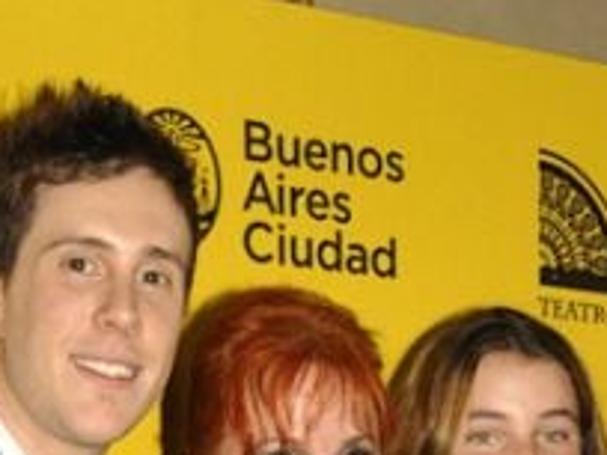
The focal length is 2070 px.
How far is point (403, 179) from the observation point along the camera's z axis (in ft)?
12.1

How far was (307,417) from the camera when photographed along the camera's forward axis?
2.57 m

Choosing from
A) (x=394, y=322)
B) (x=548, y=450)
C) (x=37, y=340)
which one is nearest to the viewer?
(x=37, y=340)

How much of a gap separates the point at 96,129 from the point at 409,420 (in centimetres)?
70

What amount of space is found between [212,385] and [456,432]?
1.54 ft

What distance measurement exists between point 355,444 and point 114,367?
0.33m

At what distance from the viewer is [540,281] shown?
386 centimetres

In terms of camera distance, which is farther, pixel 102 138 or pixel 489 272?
pixel 489 272

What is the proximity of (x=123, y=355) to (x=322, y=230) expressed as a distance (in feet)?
3.66

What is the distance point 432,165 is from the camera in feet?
12.2

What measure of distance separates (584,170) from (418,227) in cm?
42

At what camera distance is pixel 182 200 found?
2.64 m

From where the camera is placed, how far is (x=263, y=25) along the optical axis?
3.52 metres

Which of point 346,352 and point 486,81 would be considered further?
point 486,81

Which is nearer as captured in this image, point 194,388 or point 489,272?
point 194,388

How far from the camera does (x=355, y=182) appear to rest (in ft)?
11.9

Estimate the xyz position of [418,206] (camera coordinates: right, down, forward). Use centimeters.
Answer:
(20, -4, 370)

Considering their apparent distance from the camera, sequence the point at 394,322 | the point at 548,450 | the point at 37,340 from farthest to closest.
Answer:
the point at 394,322 → the point at 548,450 → the point at 37,340

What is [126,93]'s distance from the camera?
132 inches

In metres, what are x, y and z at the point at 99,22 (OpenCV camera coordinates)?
(-0.32, -0.33, 3.34)

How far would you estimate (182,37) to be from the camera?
3.42 m

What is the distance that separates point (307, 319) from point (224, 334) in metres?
0.11

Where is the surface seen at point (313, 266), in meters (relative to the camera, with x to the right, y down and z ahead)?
(0.02, 0.07, 3.57)
